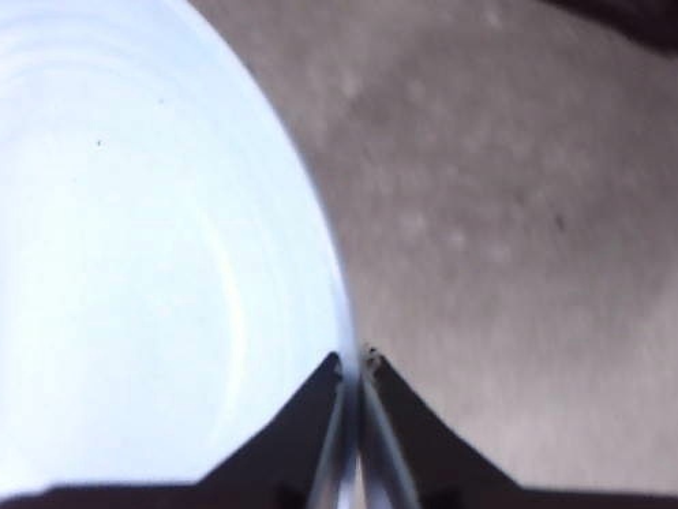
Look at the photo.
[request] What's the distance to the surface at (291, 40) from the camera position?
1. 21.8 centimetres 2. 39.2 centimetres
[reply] 2. 39.2 centimetres
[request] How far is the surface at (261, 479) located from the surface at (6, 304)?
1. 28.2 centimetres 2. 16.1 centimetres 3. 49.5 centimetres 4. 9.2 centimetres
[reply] 2. 16.1 centimetres
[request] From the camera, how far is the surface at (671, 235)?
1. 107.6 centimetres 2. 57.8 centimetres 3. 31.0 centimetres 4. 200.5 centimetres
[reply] 3. 31.0 centimetres
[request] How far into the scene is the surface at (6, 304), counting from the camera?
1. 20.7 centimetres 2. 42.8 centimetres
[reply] 1. 20.7 centimetres
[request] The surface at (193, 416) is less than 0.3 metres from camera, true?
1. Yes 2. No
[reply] 1. Yes
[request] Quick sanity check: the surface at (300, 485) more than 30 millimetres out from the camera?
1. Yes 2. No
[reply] 1. Yes
